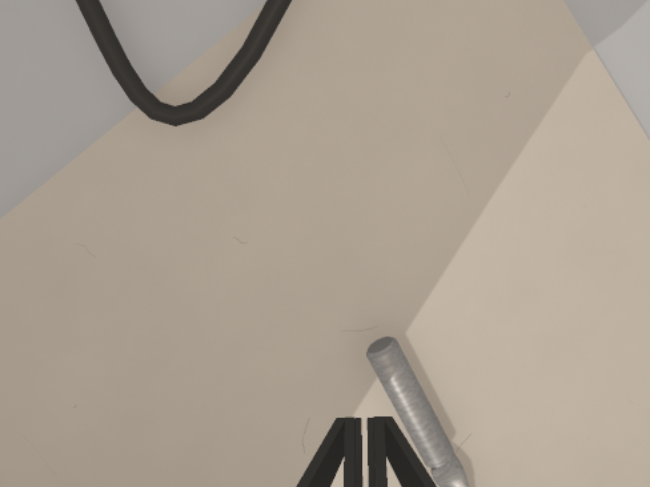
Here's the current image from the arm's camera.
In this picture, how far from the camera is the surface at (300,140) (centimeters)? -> 21.0 cm
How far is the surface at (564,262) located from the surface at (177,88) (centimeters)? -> 15.1 cm
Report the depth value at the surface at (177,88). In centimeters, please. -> 20.8 cm
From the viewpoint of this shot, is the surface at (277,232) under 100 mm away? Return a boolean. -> false
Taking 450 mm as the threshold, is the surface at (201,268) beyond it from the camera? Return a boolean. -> false
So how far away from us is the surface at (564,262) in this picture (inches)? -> 8.5 in
